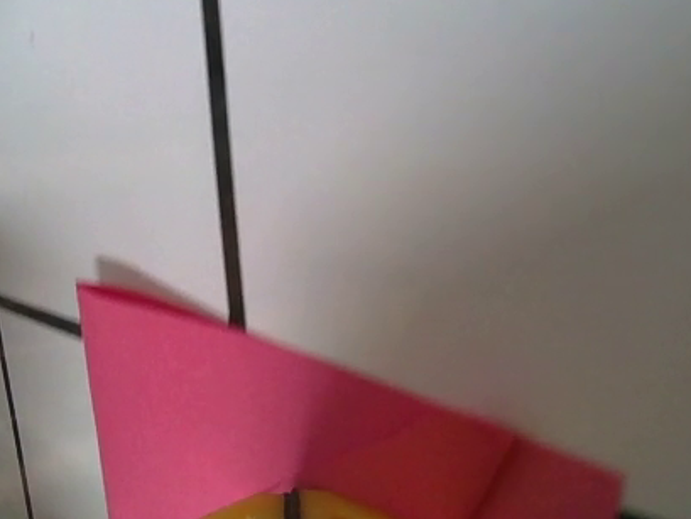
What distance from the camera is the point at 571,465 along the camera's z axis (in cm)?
6.6

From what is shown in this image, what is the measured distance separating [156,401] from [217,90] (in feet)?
0.18

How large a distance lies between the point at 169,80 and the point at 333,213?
0.117 feet

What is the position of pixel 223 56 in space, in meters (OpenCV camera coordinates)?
(-0.016, -0.027, 0.088)

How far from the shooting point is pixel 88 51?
0.360ft

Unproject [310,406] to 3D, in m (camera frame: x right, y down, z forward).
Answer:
(-0.005, 0.020, 0.088)

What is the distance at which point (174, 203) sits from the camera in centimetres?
10.1

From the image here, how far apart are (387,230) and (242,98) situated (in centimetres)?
2.8

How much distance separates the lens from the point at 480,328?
7.0 cm

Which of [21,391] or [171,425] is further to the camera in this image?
[21,391]

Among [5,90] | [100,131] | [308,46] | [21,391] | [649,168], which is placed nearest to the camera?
[649,168]

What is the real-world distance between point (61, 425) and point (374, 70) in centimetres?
11.8

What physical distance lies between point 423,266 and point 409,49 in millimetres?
22

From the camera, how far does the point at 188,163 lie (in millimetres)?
97

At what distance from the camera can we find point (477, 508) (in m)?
0.07

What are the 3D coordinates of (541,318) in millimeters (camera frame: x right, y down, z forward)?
(19, 6, 65)

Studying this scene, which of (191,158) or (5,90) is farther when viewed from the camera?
(5,90)

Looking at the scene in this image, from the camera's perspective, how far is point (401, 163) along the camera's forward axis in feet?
0.24

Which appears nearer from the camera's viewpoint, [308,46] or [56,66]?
[308,46]

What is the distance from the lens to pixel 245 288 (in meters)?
0.09

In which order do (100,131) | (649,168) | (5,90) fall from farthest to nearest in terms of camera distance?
(5,90), (100,131), (649,168)

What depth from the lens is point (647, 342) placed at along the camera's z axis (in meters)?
0.06
